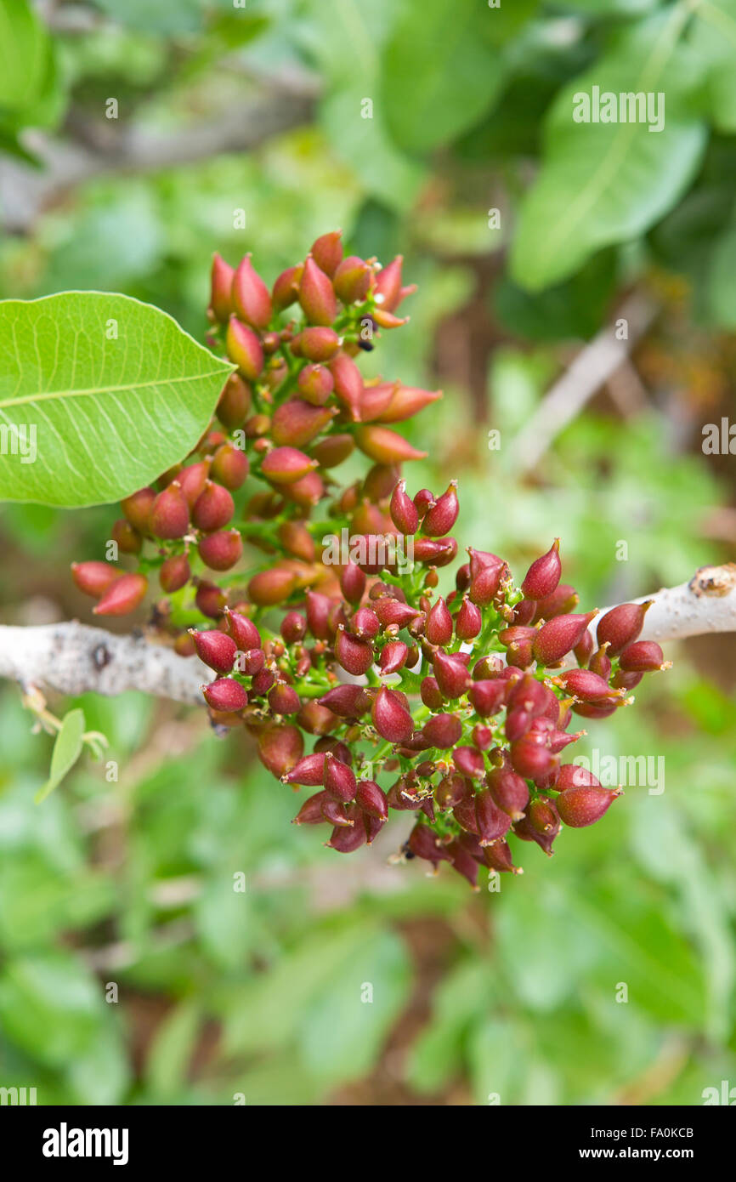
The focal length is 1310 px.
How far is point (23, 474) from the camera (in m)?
0.254
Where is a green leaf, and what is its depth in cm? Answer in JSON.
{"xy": [611, 158], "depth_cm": 35.7}
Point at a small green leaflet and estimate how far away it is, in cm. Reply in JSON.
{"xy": [64, 752], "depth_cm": 25.2}
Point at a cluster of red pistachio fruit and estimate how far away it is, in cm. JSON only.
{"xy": [365, 611], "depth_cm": 24.1}
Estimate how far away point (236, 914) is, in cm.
51.3
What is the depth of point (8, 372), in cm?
25.1
